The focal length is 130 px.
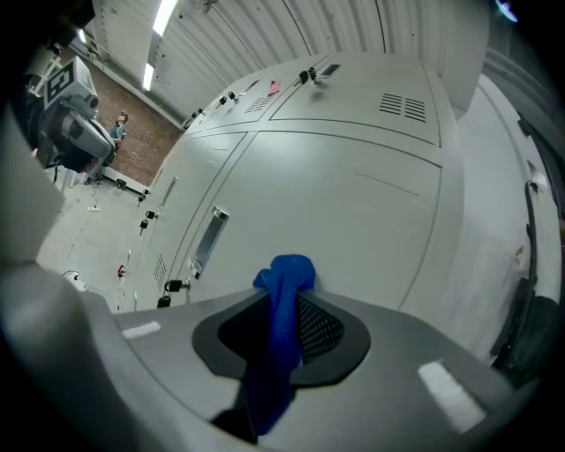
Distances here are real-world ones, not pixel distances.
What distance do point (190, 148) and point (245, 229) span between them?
0.382m

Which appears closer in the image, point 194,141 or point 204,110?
point 194,141

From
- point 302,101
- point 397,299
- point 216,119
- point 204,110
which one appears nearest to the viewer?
point 397,299

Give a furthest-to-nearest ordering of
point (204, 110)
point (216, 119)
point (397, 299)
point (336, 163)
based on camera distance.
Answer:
point (204, 110), point (216, 119), point (336, 163), point (397, 299)

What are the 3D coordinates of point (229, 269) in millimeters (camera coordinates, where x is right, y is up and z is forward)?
(-64, -52, 141)

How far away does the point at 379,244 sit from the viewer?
8.9cm

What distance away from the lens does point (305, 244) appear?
114 millimetres

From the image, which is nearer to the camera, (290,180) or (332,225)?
(332,225)

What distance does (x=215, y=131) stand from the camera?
10.75 inches

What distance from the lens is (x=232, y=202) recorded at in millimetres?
167

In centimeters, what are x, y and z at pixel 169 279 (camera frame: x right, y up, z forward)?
(-21.7, -10.5, 19.4)

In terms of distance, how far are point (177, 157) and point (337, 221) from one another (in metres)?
0.554

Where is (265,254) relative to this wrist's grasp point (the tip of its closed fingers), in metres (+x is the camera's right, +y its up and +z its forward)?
(-0.013, 0.023, 0.020)

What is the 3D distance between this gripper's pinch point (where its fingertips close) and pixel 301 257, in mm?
32

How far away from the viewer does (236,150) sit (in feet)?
0.658

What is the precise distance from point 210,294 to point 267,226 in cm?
11.5

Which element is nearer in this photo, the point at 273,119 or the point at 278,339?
the point at 278,339

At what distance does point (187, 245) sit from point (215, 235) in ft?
0.249

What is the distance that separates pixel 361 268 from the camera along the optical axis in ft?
0.296

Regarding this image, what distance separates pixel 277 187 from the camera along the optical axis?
14.2cm

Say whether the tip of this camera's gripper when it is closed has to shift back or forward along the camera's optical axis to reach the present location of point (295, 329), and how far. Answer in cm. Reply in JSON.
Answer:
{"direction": "back", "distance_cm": 2.1}

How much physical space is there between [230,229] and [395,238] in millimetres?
166

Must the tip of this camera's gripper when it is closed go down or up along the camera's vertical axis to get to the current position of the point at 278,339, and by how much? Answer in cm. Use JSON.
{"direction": "down", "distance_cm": 3.3}

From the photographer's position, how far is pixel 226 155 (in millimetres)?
209

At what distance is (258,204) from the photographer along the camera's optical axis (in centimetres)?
14.7

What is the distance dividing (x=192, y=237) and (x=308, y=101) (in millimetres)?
283

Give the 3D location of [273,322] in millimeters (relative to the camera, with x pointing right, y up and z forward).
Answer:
(-9, -74, 87)
